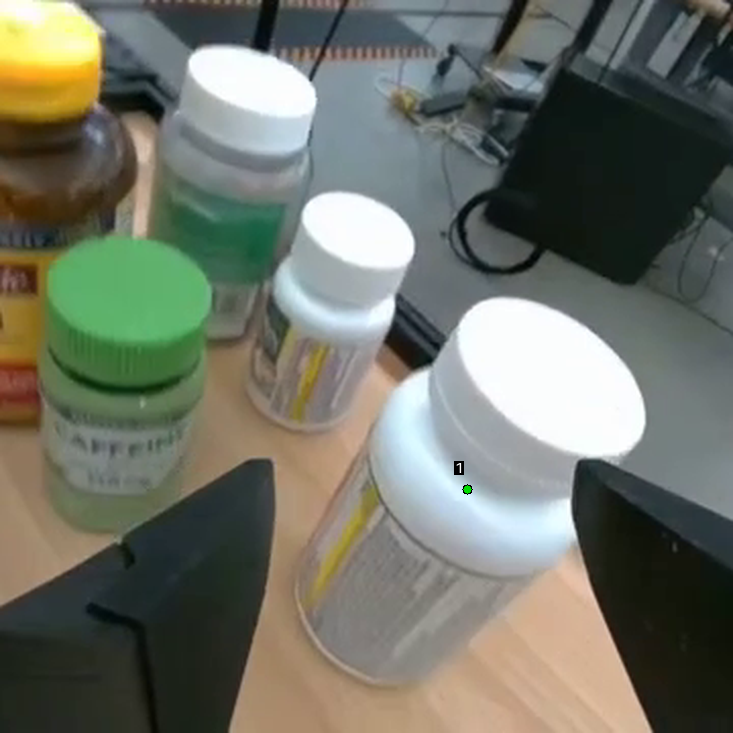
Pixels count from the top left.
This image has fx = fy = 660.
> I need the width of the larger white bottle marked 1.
60 millimetres
